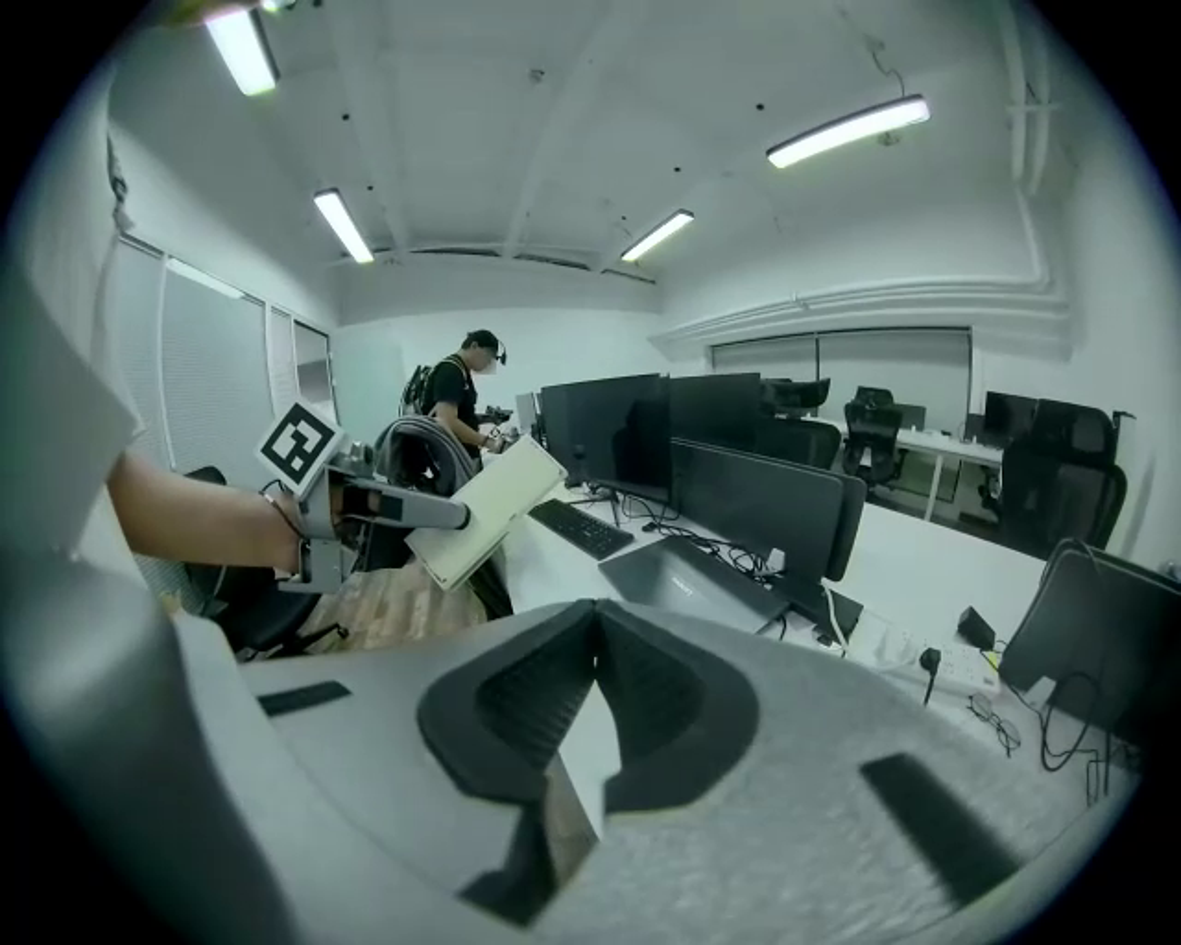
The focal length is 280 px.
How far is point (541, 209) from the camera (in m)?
2.811
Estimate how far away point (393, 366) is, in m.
3.339
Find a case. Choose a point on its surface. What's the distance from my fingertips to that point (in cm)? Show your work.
Where the fingertips would meet: at (573, 594), depth ≈ 10.7 cm
Case: at (484, 512), depth ≈ 25.0 cm
Ahead = object depth - fingertip depth = 25.0 - 10.7 = 14.3 cm
Right of the fingertips ≈ -9.3 cm
Down from the fingertips ≈ -0.7 cm
Straight-line distance = sqrt(ahead^2 + right^2 + down^2) = sqrt(14.3^2 + (-9.3)^2 + (-0.7)^2) = 17.1 cm
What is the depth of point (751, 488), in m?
0.621
